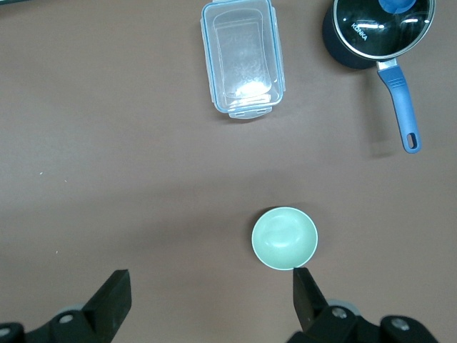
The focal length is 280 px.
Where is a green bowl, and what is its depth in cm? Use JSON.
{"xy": [284, 232], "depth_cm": 60.0}
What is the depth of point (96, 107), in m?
0.592
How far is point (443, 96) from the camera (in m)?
0.553
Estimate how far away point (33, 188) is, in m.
0.619
